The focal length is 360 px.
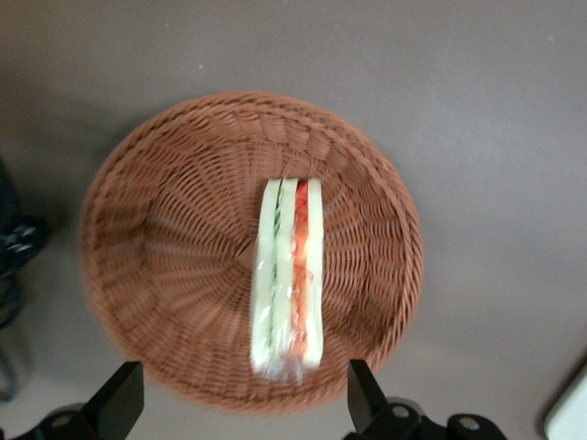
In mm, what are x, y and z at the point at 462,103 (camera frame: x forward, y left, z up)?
(312, -147, 107)

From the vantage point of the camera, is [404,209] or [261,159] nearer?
[404,209]

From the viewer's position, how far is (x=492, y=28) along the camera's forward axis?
0.296m

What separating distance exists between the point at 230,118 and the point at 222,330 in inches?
8.23

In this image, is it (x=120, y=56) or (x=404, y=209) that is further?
(x=120, y=56)

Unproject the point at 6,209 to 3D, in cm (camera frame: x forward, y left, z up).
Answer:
(33.3, 27.2, 1.4)

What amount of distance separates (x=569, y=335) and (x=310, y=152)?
0.332 metres

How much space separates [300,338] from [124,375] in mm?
137

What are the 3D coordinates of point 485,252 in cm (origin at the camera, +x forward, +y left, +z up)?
(34.8, -18.7, -2.8)

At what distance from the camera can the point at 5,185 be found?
1.098 ft

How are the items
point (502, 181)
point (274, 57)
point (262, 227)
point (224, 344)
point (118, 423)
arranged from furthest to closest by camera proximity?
point (224, 344), point (502, 181), point (274, 57), point (262, 227), point (118, 423)

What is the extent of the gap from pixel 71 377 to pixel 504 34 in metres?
0.550

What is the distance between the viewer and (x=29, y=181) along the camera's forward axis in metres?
0.338

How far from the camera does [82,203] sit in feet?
1.125

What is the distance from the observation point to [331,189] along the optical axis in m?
0.322

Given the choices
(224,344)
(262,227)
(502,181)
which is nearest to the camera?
(262,227)

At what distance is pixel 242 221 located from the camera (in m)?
0.330

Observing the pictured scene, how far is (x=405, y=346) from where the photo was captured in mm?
378

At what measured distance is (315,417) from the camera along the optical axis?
0.406 meters

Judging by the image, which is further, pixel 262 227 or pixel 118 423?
pixel 262 227

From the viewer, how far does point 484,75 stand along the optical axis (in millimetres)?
305

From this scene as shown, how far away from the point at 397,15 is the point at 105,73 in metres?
0.257

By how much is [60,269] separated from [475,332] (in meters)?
0.436
